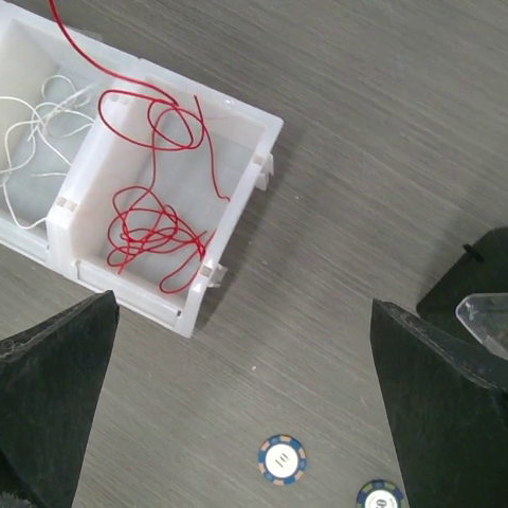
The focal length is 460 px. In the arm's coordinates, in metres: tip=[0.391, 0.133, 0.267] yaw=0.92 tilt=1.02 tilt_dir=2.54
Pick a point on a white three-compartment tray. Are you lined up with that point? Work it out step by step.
White three-compartment tray: at (15, 52)
Going straight down, the gripper lands at: (267, 313)
Gap right in the picture ≈ -0.213 m
Gap up in the picture ≈ 0.217 m
Picture right, in the arm's axes = (cos(yaw), sin(yaw)) = (cos(0.92), sin(0.92)) = (0.606, 0.796)
Picture up, in the arm's axes = (-sin(yaw), cos(yaw)) = (-0.796, 0.606)
Move = gap right · picture right + gap up · picture up = -0.213 · (0.606, 0.796) + 0.217 · (-0.796, 0.606) = (-0.302, -0.038) m
New position = tip + move = (0.391, 0.133) + (-0.302, -0.038) = (0.089, 0.095) m
Distance to move = √((-0.302)² + (-0.038)²) = 0.304 m
Lined up (within 0.02 m)? 0.304 ≥ 0.02, so no
